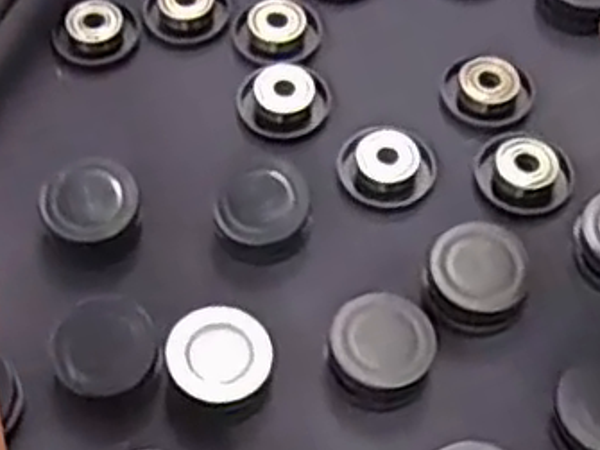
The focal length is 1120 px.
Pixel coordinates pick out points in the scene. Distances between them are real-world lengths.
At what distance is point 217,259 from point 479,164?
0.321ft

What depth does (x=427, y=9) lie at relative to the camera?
445 mm

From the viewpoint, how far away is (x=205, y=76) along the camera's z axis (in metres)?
0.427

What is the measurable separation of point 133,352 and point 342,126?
12.1 cm

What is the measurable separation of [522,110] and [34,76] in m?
0.184

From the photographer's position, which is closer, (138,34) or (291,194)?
(291,194)

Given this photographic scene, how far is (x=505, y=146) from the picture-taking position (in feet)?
1.302

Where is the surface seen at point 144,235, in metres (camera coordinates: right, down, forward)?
(-0.054, 0.004, 0.388)

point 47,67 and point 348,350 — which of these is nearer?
point 348,350

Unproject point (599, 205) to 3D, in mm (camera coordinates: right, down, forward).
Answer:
(98, -6, 374)

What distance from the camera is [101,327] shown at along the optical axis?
13.85 inches

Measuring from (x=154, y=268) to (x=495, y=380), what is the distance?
11.9 cm

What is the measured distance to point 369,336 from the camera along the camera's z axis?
0.352 metres

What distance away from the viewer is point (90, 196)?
0.376 metres

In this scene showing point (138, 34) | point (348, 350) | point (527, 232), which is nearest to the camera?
point (348, 350)

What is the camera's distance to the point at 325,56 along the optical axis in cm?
43.4

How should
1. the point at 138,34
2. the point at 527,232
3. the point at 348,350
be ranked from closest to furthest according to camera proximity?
1. the point at 348,350
2. the point at 527,232
3. the point at 138,34

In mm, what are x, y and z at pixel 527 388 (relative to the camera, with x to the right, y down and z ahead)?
(72, 52, 358)

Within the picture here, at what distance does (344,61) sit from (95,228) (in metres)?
0.123

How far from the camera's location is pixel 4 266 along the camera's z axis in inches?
14.59

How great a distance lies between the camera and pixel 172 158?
0.407 meters

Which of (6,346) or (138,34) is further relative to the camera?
(138,34)

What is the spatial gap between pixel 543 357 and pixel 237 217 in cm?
11.0
